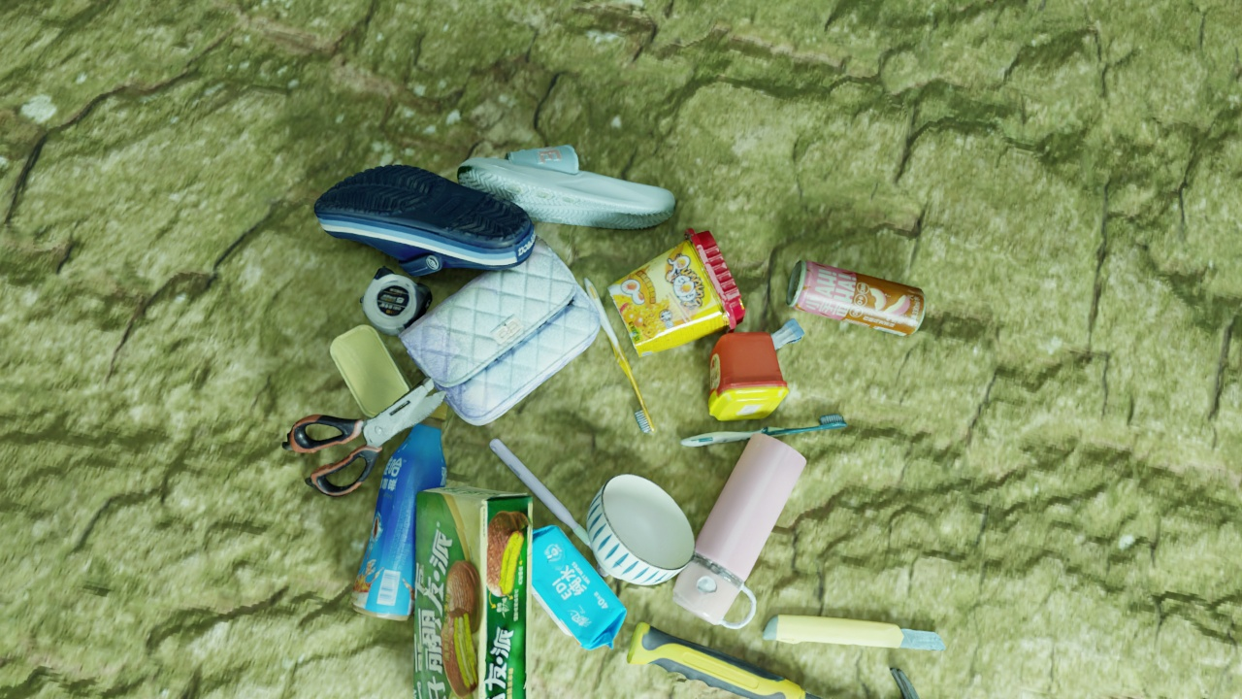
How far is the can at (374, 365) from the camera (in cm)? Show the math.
Opposite edges: (346, 331), (389, 406)
Physical size parallel to the image plane ≈ 9.0 cm
Size in the image = √((389 − 346)² + (406 − 331)²) = 86 px
Focal length ≈ 890 px
Depth = focal length × physical size / size in the image = 890 × 9.0 / 86 = 93.1 cm
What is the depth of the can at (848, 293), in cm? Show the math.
Opposite edges: (789, 282), (924, 315)
Physical size parallel to the image plane ≈ 15.9 cm
Size in the image = √((924 − 789)² + (315 − 282)²) = 139 px
Depth = focal length × physical size / size in the image = 890 × 15.9 / 139 = 101.8 cm
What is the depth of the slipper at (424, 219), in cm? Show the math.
Opposite edges: (331, 187), (524, 261)
Physical size parallel to the image plane ≈ 22.5 cm
Size in the image = √((524 − 331)² + (261 − 187)²) = 207 px
Depth = focal length × physical size / size in the image = 890 × 22.5 / 207 = 96.7 cm
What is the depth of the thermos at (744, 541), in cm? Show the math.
Opposite edges: (791, 446), (704, 620)
Physical size parallel to the image plane ≈ 20.5 cm
Size in the image = √((791 − 704)² + (620 − 446)²) = 195 px
Depth = focal length × physical size / size in the image = 890 × 20.5 / 195 = 93.6 cm
